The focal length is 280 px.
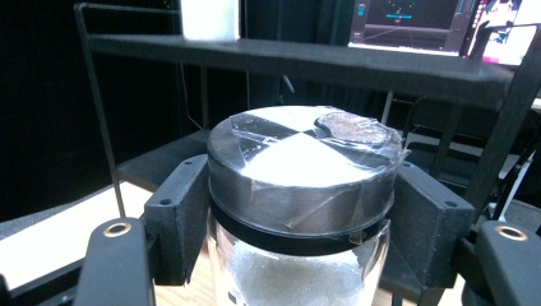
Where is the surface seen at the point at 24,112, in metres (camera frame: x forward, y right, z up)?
(0.962, -0.857, 0.140)

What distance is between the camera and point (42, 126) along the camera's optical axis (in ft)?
3.326

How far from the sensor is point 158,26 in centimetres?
145.2

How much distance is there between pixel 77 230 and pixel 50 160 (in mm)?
832

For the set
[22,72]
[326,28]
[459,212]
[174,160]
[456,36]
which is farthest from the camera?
[326,28]

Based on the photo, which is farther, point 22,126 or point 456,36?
point 456,36

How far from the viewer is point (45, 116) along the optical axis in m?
1.014

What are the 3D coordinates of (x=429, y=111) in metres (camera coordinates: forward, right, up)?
(1.087, 0.626, 0.163)

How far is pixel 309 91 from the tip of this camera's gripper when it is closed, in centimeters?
224.8

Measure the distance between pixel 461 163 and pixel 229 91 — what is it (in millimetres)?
1231

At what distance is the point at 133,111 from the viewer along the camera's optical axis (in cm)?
135.5

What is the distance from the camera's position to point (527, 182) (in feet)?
4.832

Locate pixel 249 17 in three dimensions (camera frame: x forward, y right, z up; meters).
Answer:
(1.696, -0.129, 0.833)

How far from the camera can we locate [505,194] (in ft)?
3.664

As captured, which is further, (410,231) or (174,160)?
(174,160)

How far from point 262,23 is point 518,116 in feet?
5.522

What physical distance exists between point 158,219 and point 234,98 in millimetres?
1681

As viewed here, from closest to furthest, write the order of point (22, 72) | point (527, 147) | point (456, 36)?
1. point (22, 72)
2. point (527, 147)
3. point (456, 36)

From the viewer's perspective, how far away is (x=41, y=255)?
15.50 inches

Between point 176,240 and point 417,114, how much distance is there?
1240mm

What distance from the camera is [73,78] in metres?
1.063

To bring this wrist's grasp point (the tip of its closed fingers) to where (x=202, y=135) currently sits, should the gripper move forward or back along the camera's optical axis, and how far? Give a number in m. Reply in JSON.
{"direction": "forward", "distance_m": 0.326}

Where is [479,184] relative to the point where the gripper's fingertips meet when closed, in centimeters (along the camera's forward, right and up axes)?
(11.0, 16.0, -1.9)

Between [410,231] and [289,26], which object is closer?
[410,231]

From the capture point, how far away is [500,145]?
0.680 ft

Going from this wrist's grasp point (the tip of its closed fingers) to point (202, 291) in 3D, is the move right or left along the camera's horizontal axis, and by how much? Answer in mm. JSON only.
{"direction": "left", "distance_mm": 97}

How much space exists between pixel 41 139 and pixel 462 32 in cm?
213.9
